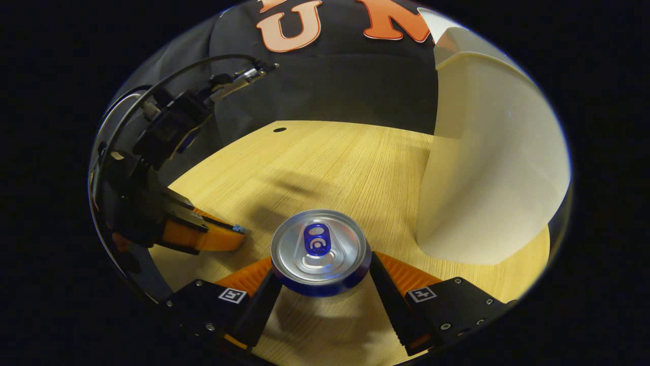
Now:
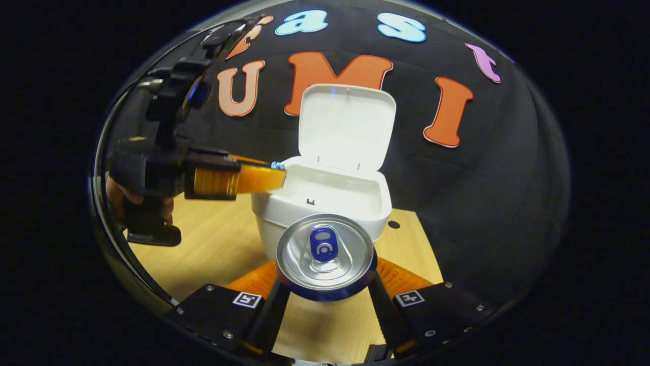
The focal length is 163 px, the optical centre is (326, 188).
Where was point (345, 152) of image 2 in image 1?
out of view
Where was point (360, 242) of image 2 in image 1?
moved
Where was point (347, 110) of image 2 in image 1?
out of view
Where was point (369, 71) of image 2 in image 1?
out of view
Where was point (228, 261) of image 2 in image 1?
hidden
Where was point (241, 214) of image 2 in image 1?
[320, 159]
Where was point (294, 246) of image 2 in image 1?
moved
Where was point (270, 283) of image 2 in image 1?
on the gripper
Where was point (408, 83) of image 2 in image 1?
out of view
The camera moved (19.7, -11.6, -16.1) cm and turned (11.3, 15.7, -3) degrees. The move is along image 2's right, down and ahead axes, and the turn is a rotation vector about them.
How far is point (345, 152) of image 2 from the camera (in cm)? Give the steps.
In image 1: out of view, so can't triangulate
Estimated depth ≈ 33.3 cm
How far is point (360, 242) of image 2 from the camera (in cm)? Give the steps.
In image 1: it moved, so can't triangulate
Estimated depth ≈ 10.0 cm
